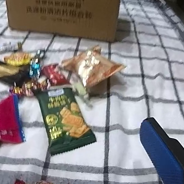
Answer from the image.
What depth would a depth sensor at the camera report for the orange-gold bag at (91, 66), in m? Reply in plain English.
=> The depth is 0.25 m.
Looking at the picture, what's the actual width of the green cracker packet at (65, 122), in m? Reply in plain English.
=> The green cracker packet at (65, 122): about 0.05 m.
